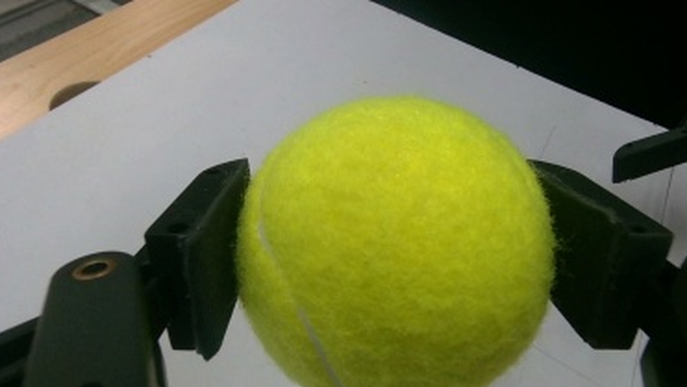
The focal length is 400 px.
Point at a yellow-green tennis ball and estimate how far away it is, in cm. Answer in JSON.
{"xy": [395, 245], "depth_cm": 7.2}
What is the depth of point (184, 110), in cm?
28.7
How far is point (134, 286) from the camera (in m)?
0.07
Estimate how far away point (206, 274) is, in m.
0.08
